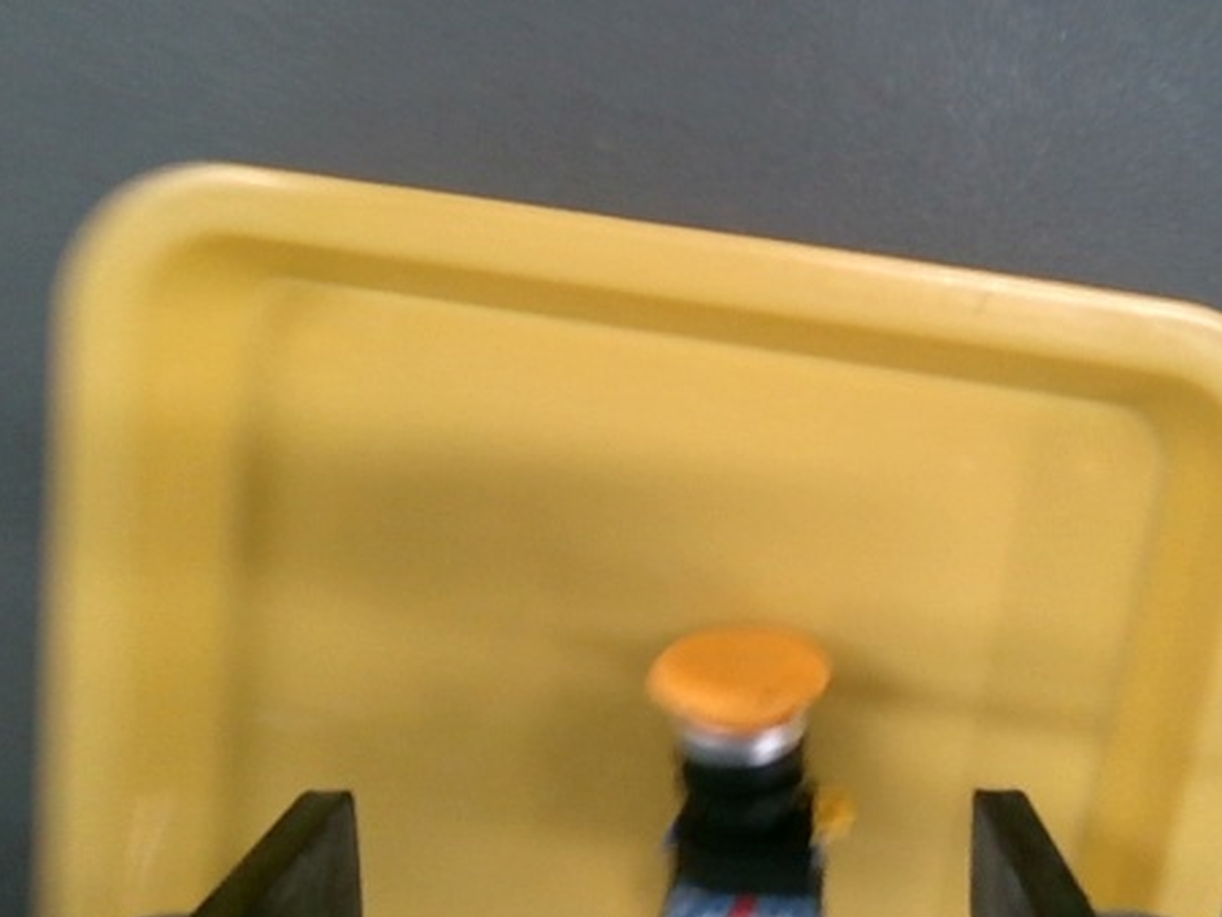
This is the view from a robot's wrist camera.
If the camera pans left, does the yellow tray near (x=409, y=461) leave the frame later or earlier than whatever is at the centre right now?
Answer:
later
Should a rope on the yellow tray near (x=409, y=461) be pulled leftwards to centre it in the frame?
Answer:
no
